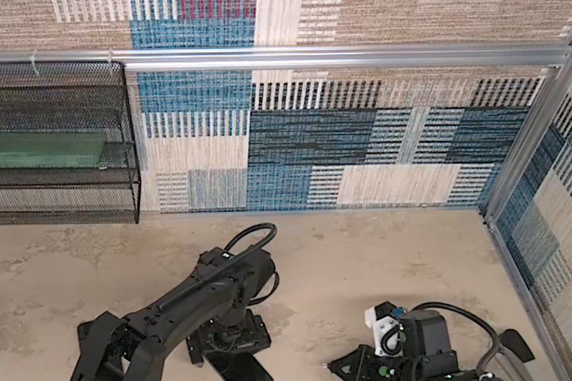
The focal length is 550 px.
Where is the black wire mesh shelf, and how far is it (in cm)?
(41, 140), 110.2 cm
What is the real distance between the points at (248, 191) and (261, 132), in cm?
15.9
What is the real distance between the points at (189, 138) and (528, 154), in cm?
69.7
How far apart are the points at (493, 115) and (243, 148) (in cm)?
49.9
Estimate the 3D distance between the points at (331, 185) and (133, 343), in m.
0.742
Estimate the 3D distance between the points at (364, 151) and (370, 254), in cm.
22.0
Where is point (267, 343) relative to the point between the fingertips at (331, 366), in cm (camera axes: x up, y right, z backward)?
3.7, -10.9, -0.7
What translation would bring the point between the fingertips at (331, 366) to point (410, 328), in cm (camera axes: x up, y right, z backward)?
8.4, 7.1, 17.2
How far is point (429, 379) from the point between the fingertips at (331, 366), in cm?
23.4
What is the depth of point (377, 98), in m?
1.063
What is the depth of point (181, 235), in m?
1.212
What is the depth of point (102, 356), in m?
0.625
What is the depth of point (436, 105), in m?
1.076
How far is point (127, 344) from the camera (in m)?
0.649
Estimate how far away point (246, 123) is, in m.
1.101
